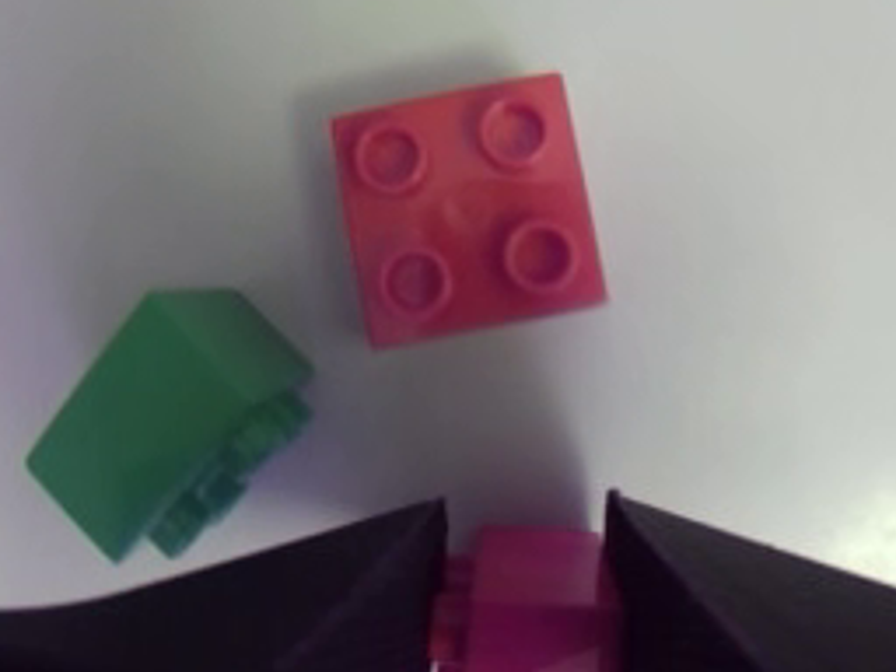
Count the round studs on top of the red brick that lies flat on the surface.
There are four round studs on it.

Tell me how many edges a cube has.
A cube has twelve edges.

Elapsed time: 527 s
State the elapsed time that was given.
527 seconds

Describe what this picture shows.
A dark gripper holds a magenta toy brick above a pale surface, where a red brick and a green brick are lying.

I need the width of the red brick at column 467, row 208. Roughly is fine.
About 0.03 m.

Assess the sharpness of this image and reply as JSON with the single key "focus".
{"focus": "somewhat soft"}

